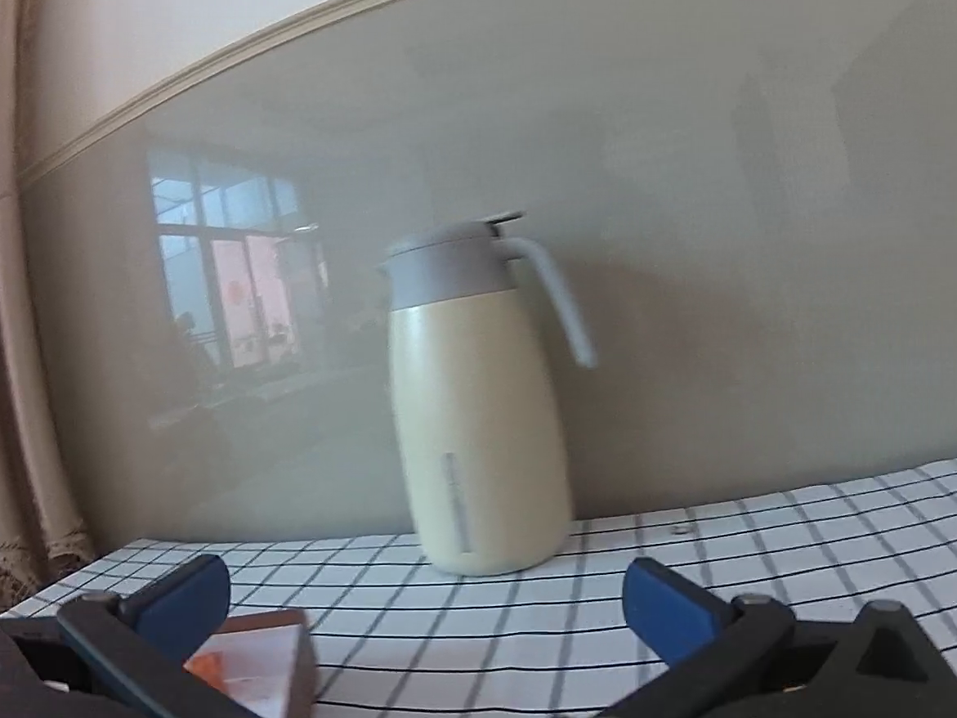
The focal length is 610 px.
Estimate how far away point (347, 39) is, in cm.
54.4
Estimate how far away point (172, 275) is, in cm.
65.8
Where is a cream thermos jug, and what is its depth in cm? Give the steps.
Pixel: (481, 446)
Endpoints: (468, 221), (523, 568)
Apparent size = sqrt((523 - 468)^2 + (568 - 221)^2) = 351 px
Actual size: about 27.1 cm
Depth = focal length * actual size / apparent size = 610 * 27.1 / 351 = 47.1 cm
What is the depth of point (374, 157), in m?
0.560
